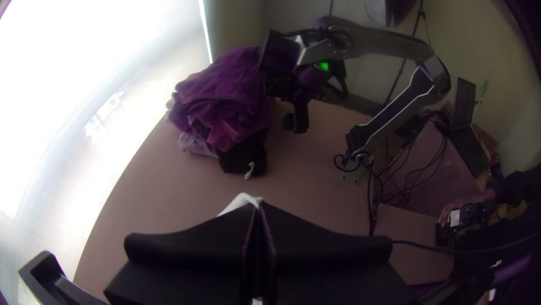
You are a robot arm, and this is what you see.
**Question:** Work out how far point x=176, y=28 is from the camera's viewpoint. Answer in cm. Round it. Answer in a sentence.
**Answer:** The distance between the lens and point x=176, y=28 is 71 cm.

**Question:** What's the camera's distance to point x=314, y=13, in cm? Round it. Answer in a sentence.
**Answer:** The z-distance from the camera to point x=314, y=13 is 130 cm.

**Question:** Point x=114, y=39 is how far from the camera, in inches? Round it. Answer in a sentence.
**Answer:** The z-distance from the camera to point x=114, y=39 is 18 in.

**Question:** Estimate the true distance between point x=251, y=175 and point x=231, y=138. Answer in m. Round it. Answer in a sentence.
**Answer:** Point x=251, y=175 and point x=231, y=138 are 0.12 m apart.

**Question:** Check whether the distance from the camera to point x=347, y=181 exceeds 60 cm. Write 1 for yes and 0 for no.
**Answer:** 0

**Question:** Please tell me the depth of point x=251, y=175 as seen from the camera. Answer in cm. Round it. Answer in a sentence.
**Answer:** The distance from the camera to point x=251, y=175 is 52 cm.

